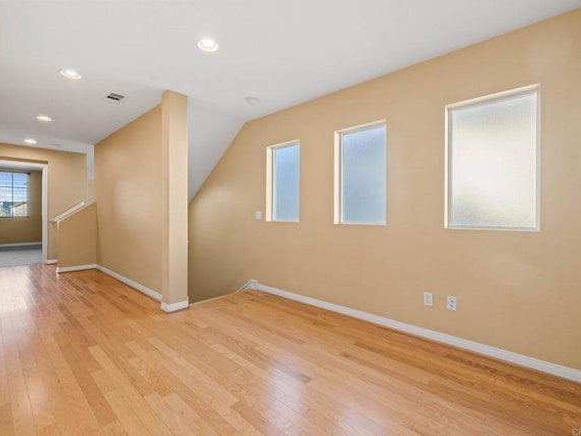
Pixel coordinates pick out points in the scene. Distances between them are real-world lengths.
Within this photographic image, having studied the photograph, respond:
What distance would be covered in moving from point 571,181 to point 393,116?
1475 millimetres

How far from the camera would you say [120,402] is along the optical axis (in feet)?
5.47

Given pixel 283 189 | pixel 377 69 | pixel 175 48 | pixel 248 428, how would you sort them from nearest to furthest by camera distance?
pixel 248 428, pixel 175 48, pixel 377 69, pixel 283 189

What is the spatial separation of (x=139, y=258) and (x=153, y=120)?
1.99 meters

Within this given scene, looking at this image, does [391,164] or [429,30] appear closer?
[429,30]

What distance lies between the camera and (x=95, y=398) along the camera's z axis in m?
1.69

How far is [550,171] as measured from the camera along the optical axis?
2.18m

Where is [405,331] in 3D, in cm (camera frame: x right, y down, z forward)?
(112, 110, 283)

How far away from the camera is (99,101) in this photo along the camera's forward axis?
3.48 m

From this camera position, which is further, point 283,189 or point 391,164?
point 283,189

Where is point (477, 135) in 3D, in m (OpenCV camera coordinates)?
(1.62, -0.72, 2.56)

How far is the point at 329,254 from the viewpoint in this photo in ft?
11.3

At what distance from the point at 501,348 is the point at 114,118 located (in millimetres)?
5293

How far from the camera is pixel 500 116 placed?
2456mm

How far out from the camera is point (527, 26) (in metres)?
2.26

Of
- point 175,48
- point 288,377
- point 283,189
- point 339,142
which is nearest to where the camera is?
point 288,377

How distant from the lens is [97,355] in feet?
7.19

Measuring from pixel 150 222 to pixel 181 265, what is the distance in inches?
36.8

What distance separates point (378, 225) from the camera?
3042mm

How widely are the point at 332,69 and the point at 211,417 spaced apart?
9.91 feet

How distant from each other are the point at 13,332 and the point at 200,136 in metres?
3.23

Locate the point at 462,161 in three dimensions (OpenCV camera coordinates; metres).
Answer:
(1.53, -0.51, 2.61)

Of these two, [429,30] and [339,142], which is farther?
[339,142]
